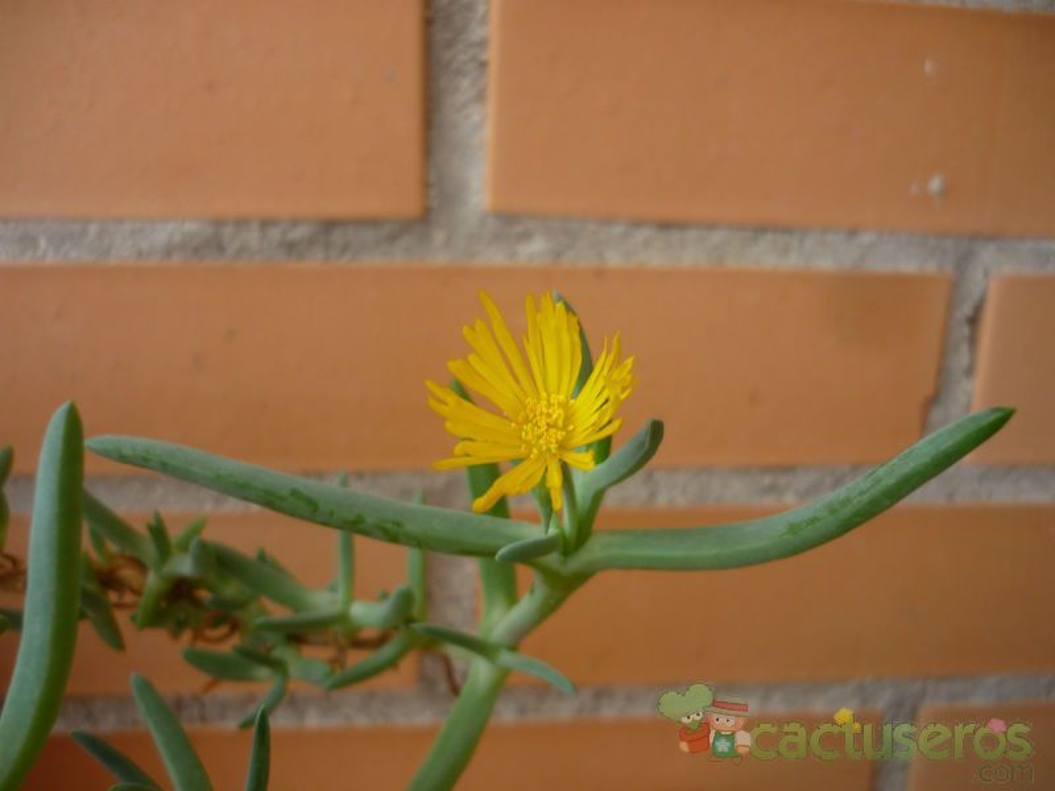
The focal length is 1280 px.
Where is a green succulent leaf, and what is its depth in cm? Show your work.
Position in the image: (791, 522)
Endpoints: (566, 570), (1013, 411)
Apparent size = sqrt((1013 - 566)^2 + (570 - 411)^2) = 474 px
Actual size ≈ 7.8 cm
Distance = focal length * actual size / apparent size = 1280 * 7.8 / 474 = 21.1 cm
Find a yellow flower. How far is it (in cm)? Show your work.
Position in the image: (530, 400)
Endpoints: (472, 508), (578, 321)
Apparent size = sqrt((578 - 472)^2 + (508 - 321)^2) = 215 px
Actual size ≈ 3.6 cm
Distance = focal length * actual size / apparent size = 1280 * 3.6 / 215 = 21.4 cm
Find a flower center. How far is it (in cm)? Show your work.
Position in the image: (543, 425)
Endpoints: (533, 458), (553, 396)
Apparent size = sqrt((553 - 533)^2 + (458 - 396)^2) = 65 px
Actual size ≈ 1.1 cm
Distance = focal length * actual size / apparent size = 1280 * 1.1 / 65 = 21.7 cm
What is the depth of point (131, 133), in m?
0.324
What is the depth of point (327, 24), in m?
0.324
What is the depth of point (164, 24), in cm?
31.9
